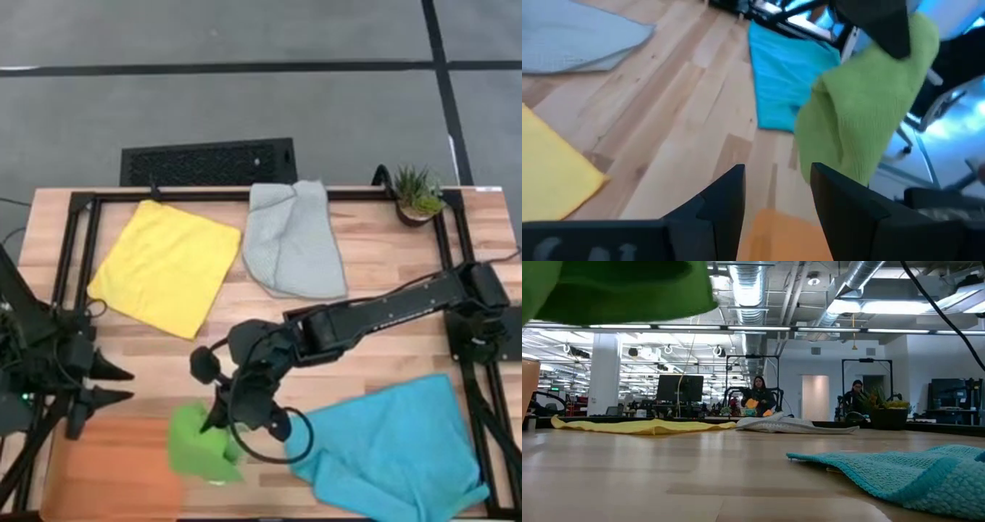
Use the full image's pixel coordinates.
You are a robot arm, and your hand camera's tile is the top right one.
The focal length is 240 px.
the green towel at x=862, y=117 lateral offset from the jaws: Right: 0.070 m.
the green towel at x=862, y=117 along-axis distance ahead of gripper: 0.074 m.
